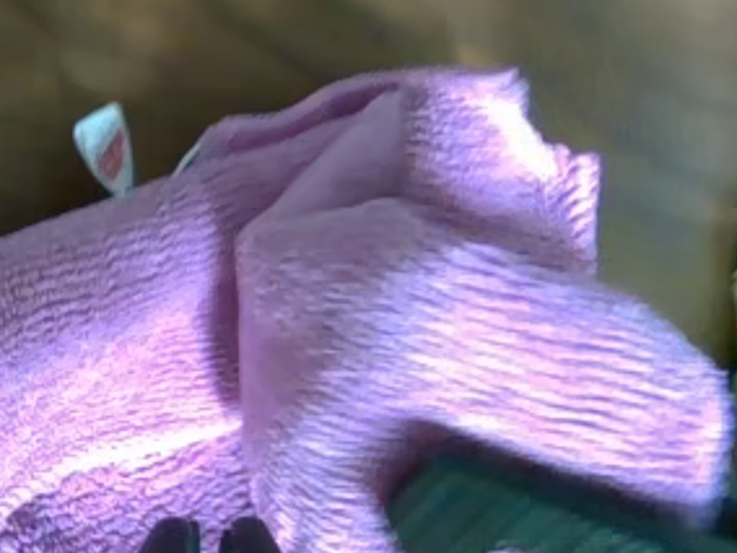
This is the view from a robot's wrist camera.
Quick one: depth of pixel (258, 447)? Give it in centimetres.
11.5
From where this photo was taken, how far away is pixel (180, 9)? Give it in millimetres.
171
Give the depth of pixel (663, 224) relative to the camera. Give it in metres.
0.349
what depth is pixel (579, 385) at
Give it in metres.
0.114
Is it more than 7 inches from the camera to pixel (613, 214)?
yes
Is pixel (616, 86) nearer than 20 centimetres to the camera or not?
no
